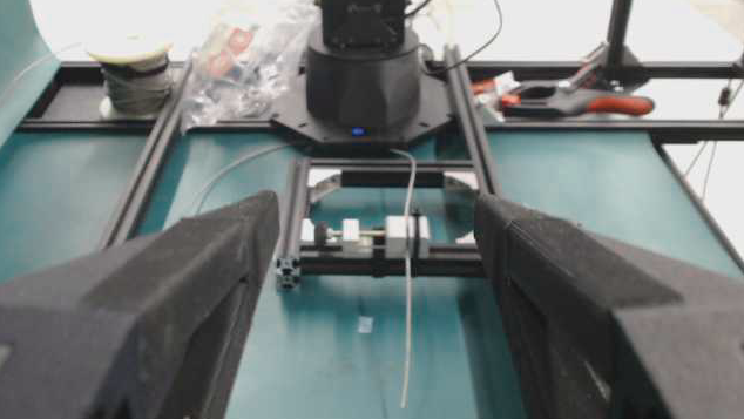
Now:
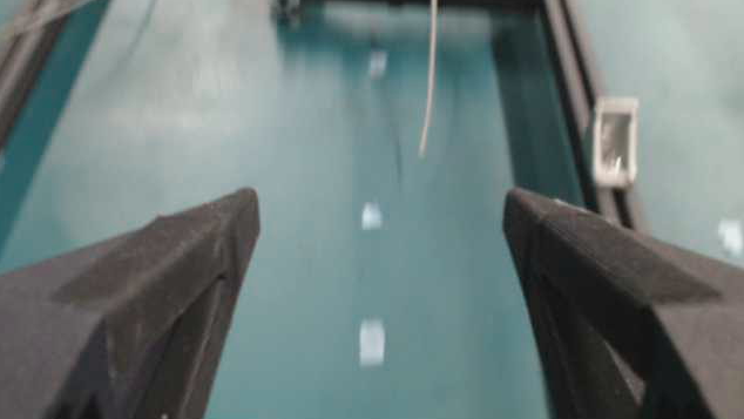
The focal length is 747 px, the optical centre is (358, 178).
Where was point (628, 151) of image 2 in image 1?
hidden
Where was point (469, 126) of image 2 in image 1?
[443, 376]
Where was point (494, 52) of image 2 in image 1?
[461, 308]
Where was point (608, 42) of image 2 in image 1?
hidden
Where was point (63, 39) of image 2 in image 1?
hidden
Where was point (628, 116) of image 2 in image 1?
hidden
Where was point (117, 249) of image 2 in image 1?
on the gripper
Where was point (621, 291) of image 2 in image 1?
on the gripper
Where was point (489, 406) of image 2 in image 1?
out of view
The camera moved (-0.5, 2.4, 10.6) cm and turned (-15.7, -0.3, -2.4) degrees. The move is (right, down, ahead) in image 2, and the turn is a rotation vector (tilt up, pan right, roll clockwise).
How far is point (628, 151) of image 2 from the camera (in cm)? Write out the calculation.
In image 1: hidden, so can't triangulate
Estimated depth ≈ 34.5 cm
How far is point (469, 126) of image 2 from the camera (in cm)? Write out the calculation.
In image 1: (443, 376)
Lens distortion: small
With the camera's turn undone = (443, 376) rotated by (15.7, 0.3, 2.4) degrees = (440, 170)
Disparity in y = 170 - 126 = 44 px
Pixels from centre = 170 - 178 = -8 px
Depth = (focal length · move down - pixels from centre · move ahead) / disparity = (747 · 2.4 - (-8) · 10.6) / 44 = (1792.8 - (-84.8)) / 44 = 1877.6 / 44 = 42.7 cm
